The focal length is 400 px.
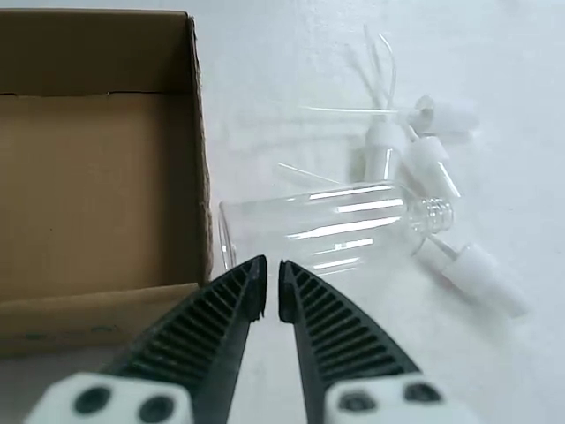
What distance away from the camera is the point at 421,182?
0.234 m

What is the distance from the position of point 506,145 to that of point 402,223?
0.107 m

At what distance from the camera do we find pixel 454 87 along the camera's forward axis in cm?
29.0

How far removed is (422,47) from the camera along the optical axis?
30.9 cm

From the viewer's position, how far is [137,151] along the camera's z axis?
0.221 m

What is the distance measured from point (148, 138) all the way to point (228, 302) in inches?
5.79

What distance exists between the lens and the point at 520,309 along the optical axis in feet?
0.629

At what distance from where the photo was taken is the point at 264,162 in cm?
23.1

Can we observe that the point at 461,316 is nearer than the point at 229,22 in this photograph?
Yes

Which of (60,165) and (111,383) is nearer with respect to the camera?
(111,383)

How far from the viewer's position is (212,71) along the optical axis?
262mm

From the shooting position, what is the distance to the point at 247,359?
7.02 inches

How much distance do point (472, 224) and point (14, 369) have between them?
23.6 cm

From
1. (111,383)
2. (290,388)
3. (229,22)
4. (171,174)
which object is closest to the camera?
(111,383)

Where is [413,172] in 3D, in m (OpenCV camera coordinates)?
(0.073, -0.023, 0.236)

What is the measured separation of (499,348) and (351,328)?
5.35 inches

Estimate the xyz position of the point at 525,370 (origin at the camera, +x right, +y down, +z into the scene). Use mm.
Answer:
(114, 76, 192)
